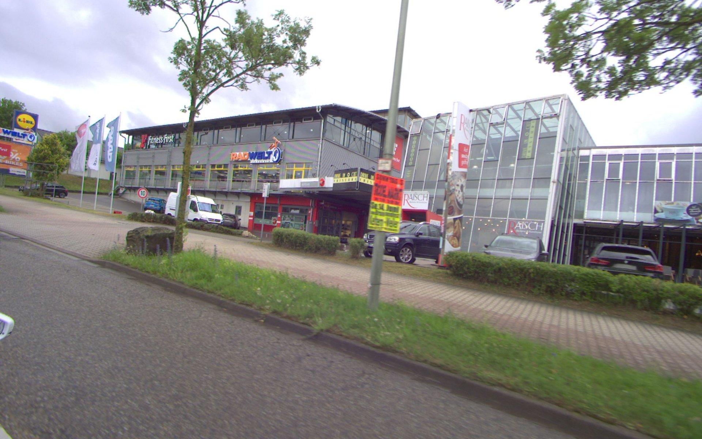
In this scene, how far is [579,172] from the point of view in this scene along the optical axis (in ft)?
79.1

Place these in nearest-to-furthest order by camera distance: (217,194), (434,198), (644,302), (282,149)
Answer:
(644,302)
(434,198)
(282,149)
(217,194)

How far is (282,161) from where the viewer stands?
36149 millimetres

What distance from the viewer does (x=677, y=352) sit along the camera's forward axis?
240 inches

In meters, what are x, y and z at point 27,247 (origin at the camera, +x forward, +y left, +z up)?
(8.99, 8.11, -0.44)

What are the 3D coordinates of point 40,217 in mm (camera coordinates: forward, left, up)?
(16137, 13961, 524)

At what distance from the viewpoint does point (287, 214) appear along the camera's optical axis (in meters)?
36.0

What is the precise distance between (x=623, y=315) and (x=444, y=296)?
4.42 m

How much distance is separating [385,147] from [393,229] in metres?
1.28

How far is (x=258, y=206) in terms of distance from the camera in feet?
128

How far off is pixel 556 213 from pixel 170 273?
24525 mm

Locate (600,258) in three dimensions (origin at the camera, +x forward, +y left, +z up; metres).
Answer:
(10.17, -6.99, -0.79)

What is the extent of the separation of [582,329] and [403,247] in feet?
23.0

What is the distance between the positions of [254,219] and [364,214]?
1209 centimetres

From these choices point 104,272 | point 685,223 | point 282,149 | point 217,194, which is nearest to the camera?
point 104,272

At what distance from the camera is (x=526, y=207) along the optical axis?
84.2 feet

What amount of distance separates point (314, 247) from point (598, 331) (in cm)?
939

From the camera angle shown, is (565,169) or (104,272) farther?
(565,169)

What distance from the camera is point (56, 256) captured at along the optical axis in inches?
330

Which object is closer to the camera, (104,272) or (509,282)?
(104,272)

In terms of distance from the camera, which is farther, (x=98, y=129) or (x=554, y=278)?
(x=98, y=129)

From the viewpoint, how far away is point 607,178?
22.7 meters

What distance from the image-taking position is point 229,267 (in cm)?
747
